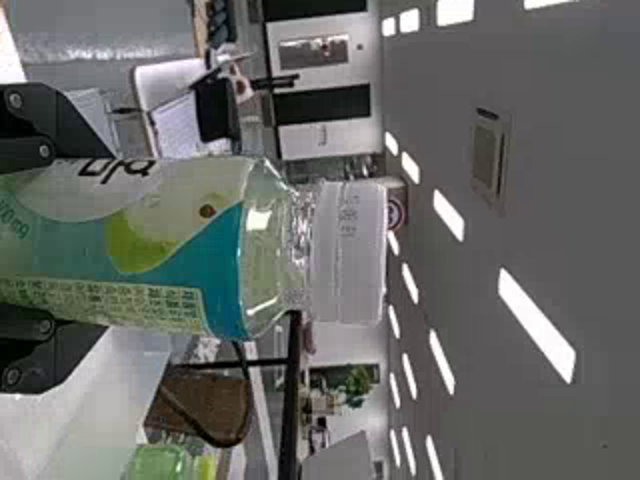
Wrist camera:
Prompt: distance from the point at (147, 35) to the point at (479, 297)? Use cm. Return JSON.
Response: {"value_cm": 407.0}

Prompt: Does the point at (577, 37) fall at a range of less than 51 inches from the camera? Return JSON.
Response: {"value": false}

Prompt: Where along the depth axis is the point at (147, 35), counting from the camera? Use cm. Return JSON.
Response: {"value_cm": 295.9}

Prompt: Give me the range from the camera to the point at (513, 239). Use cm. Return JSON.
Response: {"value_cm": 392.2}

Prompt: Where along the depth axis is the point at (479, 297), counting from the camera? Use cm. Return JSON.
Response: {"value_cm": 484.1}

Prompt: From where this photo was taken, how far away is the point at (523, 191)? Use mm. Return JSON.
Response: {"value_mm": 3659}

